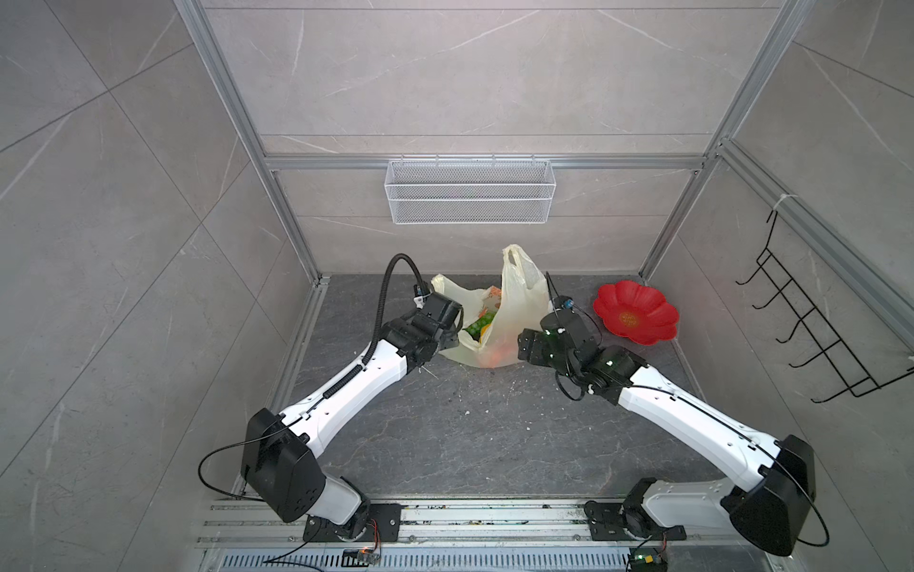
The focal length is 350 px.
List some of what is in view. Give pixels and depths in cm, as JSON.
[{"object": "black wire hook rack", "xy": [859, 381], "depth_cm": 59.2}]
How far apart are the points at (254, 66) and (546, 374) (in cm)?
103.0
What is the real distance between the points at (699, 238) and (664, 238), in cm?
12.1
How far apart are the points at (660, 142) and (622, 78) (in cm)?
20.8
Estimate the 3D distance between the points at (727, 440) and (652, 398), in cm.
9.3
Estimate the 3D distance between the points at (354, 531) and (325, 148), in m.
0.901
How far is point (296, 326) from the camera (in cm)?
115.0
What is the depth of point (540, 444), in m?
0.859
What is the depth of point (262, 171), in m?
0.926
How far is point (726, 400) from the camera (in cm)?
90.8
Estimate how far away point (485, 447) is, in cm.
85.9
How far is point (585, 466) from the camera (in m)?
0.832
